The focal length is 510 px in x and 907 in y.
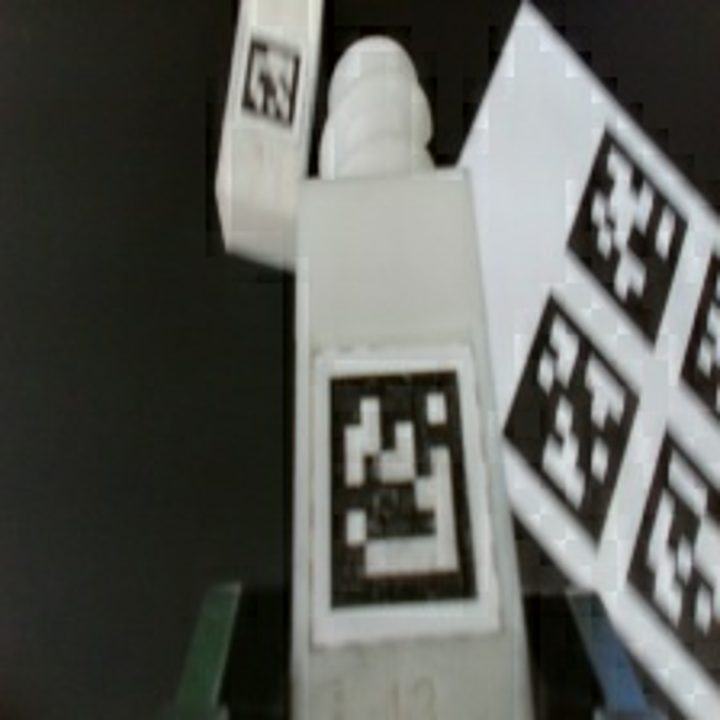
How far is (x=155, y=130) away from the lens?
0.22 m

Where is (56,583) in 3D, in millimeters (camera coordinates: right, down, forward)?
(-111, 46, 183)

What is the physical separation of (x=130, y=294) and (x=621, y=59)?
0.24 meters

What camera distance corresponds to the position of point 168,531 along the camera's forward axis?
7.55 inches

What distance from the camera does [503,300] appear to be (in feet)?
0.74

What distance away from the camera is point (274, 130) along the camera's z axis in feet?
0.63

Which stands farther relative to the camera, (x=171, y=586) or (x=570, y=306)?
(x=570, y=306)

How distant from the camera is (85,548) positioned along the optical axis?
187 mm

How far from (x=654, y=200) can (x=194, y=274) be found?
21.5 centimetres

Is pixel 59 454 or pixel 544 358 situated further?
pixel 544 358

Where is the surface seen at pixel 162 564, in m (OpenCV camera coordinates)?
(-0.075, 0.044, 0.190)

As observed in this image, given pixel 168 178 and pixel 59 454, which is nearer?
pixel 59 454

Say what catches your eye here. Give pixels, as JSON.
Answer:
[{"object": "tagged leg", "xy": [387, 355]}]

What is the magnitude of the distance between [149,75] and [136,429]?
88 millimetres

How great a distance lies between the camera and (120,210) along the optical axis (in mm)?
209

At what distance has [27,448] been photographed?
18.9cm

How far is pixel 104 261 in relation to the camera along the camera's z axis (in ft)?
0.67

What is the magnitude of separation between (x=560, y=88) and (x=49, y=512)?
0.24 metres
